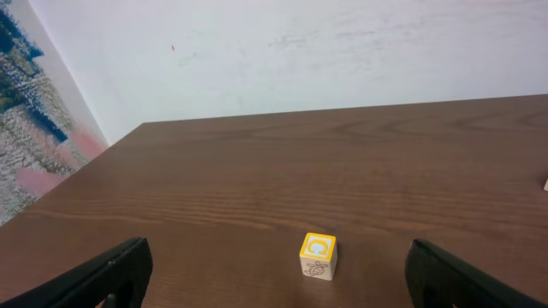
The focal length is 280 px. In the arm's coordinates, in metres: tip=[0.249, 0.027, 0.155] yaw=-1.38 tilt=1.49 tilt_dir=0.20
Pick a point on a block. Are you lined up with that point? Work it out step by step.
Block: pixel (318, 249)
Going straight down, the gripper lands: below the picture
Error right in the picture ~ 0.019 m
Error up in the picture ~ 0.114 m
Picture right, in the arm's axes = (cos(yaw), sin(yaw)) = (cos(-1.38), sin(-1.38)) = (0.190, -0.982)
Picture up, in the arm's axes = (-sin(yaw), cos(yaw)) = (0.982, 0.190)
Move = error right * picture right + error up * picture up = 0.019 * (0.190, -0.982) + 0.114 * (0.982, 0.190) = (0.116, 0.003) m
Goal = tip + move = (0.249, 0.027) + (0.116, 0.003) = (0.365, 0.030) m
Length of the move = sqrt(0.116**2 + 0.003**2) = 0.116 m
Lined up (within 0.02 m)? 0.116 >= 0.02, so no
